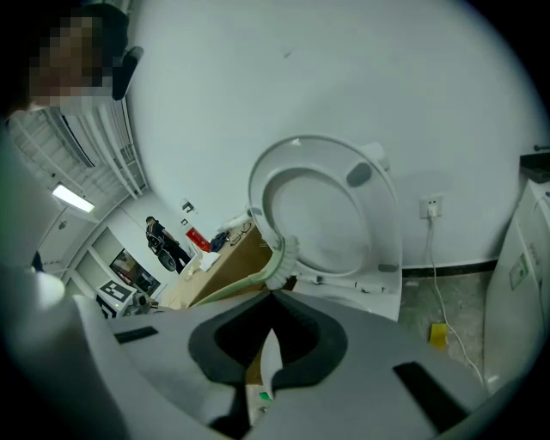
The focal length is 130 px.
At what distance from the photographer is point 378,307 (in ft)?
0.800

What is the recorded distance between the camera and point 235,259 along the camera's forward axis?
0.446 m

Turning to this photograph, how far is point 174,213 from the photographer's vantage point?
2.516m

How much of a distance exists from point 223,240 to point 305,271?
0.467 m

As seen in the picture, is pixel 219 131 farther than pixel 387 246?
Yes

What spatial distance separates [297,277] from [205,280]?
12.74 inches

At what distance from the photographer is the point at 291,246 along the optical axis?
0.711 ft

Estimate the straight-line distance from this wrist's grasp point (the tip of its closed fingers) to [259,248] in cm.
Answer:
41.7

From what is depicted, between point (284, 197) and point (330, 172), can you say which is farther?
point (284, 197)

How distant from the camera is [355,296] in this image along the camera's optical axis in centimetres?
31.0

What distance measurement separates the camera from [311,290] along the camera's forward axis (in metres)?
0.421

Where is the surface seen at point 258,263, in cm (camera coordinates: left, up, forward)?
(6.6, -15.9, 50.8)

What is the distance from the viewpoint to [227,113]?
0.420 m

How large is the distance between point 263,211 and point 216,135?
510 mm

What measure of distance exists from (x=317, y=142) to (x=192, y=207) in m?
1.680

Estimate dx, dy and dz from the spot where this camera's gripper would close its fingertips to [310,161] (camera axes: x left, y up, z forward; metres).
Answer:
(-0.066, 0.155, 0.087)

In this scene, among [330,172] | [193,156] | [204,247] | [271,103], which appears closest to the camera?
[330,172]

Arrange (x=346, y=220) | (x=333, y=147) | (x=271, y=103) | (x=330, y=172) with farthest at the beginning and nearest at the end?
(x=271, y=103) > (x=346, y=220) > (x=330, y=172) > (x=333, y=147)

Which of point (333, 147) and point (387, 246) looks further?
point (387, 246)

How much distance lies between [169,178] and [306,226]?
170.7 centimetres

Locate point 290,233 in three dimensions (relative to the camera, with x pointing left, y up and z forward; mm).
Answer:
(-45, -25, 354)

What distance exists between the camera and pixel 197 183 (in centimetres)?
95.8

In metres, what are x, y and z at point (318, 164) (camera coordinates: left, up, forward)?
(-0.070, 0.095, 0.189)

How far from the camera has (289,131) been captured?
1.214 ft

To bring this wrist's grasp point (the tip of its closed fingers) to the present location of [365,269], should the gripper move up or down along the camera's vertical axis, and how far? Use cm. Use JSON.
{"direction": "down", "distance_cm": 4.8}

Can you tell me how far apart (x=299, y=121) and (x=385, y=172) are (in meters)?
0.321

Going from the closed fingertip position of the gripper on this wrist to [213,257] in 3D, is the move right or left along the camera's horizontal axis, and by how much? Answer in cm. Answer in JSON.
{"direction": "left", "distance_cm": 26.8}
